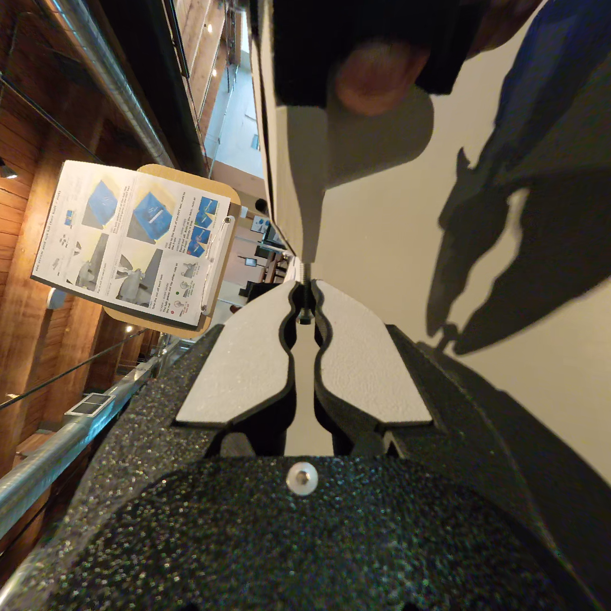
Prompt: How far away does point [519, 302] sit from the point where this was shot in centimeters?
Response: approximately 10.7 cm

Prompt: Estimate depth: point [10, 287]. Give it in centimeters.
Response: approximately 264.8 cm

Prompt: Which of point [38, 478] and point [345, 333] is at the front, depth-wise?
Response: point [345, 333]

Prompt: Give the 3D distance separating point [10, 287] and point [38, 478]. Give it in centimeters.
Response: approximately 198.4 cm

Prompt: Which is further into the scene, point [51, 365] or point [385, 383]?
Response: point [51, 365]

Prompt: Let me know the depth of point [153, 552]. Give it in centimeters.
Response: approximately 4.1 cm

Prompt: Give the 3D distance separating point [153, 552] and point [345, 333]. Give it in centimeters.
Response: approximately 7.1 cm

